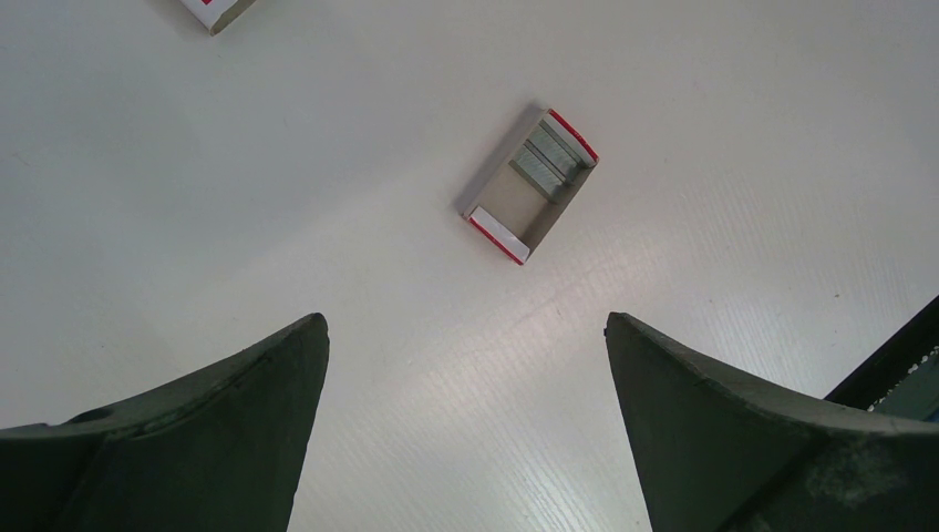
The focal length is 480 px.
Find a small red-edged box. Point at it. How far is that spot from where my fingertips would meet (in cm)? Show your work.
Where the fingertips would meet: at (466, 325), depth: about 14.9 cm
Small red-edged box: at (519, 204), depth: about 24.0 cm
Forward = object depth - fingertip depth = 24.0 - 14.9 = 9.1 cm
Right of the fingertips: about 2.5 cm
Down from the fingertips: about -5.0 cm
Total distance = sqrt(forward^2 + right^2 + down^2) = sqrt(9.1^2 + 2.5^2 + (-5.0)^2) = 10.7 cm
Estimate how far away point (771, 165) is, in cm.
29.5
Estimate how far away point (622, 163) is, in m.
0.258
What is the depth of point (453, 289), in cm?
23.8
